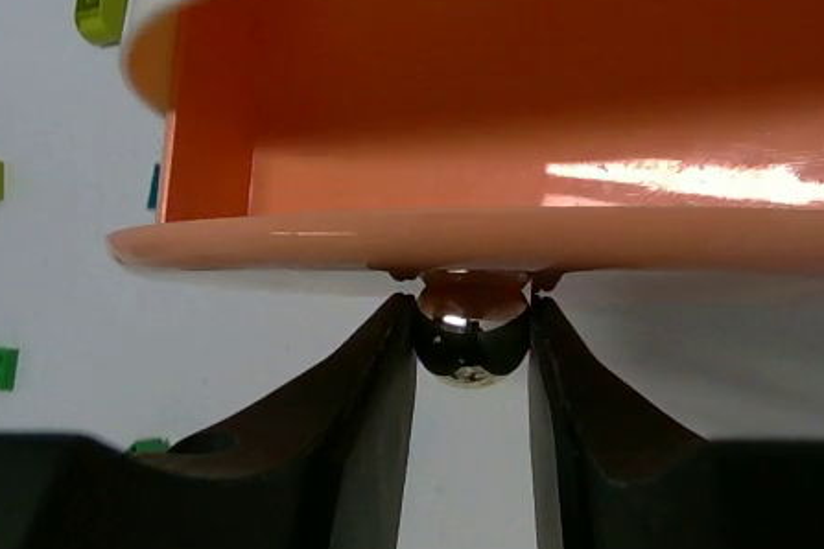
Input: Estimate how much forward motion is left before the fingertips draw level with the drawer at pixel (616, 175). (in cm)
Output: 2.4
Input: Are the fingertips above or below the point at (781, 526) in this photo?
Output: above
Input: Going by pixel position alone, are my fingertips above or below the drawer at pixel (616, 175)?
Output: below
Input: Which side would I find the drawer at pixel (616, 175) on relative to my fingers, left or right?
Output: right
